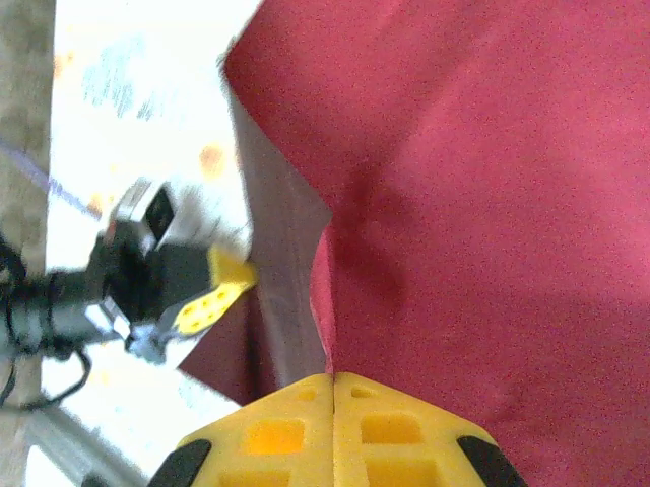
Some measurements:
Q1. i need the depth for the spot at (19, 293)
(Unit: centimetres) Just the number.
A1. 25

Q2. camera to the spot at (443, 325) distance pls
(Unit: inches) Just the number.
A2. 9

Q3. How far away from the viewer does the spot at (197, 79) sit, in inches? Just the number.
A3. 14

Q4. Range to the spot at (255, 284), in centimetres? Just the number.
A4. 30

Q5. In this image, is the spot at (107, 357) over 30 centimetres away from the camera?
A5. Yes

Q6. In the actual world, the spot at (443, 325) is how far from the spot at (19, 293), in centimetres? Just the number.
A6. 26

